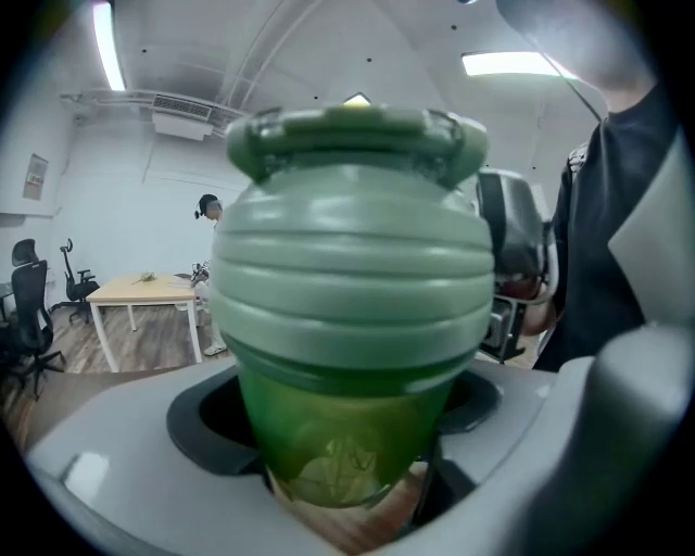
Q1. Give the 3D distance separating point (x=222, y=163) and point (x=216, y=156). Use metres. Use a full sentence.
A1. The direct distance between point (x=222, y=163) and point (x=216, y=156) works out to 0.17 m.

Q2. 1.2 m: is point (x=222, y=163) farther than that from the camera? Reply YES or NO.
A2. YES

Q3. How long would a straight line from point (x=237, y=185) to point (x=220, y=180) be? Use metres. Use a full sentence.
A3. Measured in 3D, the distance from point (x=237, y=185) to point (x=220, y=180) is 0.32 m.

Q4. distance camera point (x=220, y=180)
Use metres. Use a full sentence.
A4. The z-distance from the camera to point (x=220, y=180) is 2.32 m.

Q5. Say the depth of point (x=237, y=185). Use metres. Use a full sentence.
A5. The camera is separated from point (x=237, y=185) by 2.56 m.

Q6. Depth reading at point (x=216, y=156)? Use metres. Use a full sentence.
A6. The range from the camera to point (x=216, y=156) is 2.12 m.

